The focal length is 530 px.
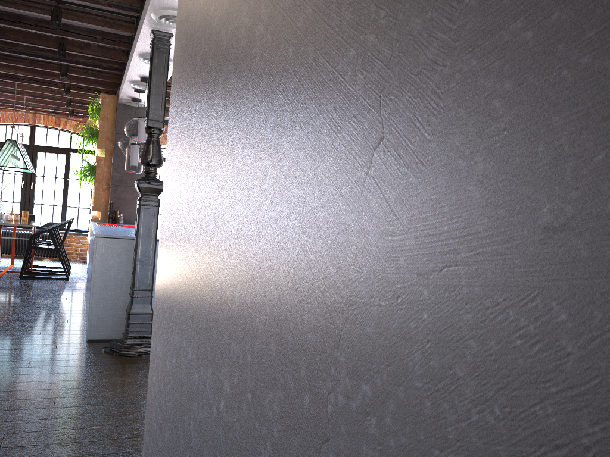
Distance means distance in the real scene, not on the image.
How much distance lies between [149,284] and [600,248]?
3.90 m

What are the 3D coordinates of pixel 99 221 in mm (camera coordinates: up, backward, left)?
(144, -7012, 2732)

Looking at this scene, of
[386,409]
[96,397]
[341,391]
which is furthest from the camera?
[96,397]

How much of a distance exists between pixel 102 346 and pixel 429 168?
13.2 feet

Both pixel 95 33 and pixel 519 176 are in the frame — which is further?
pixel 95 33

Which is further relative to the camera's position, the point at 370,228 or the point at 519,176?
the point at 370,228

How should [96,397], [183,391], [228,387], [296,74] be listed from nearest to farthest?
[296,74] < [228,387] < [183,391] < [96,397]

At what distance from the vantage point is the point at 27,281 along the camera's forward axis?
6.86 m

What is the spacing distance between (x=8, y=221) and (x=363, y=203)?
7887 mm

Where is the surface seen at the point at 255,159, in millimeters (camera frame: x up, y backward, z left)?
(140, -1016, 96)

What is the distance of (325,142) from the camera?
28.2 inches

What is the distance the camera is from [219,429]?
1.12 meters

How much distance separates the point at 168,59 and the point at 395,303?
12.6ft

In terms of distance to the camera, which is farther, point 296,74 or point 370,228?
point 296,74

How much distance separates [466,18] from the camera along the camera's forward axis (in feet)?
1.51

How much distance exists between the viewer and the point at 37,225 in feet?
22.3

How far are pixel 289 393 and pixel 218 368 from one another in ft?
1.39

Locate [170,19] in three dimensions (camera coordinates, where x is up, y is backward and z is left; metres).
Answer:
(1.47, -3.66, 0.93)

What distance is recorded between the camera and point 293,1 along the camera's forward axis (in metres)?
0.88

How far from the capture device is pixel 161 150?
399cm

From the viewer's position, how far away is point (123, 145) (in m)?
6.41

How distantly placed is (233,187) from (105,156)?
21.0 feet

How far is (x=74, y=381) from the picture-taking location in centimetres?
318
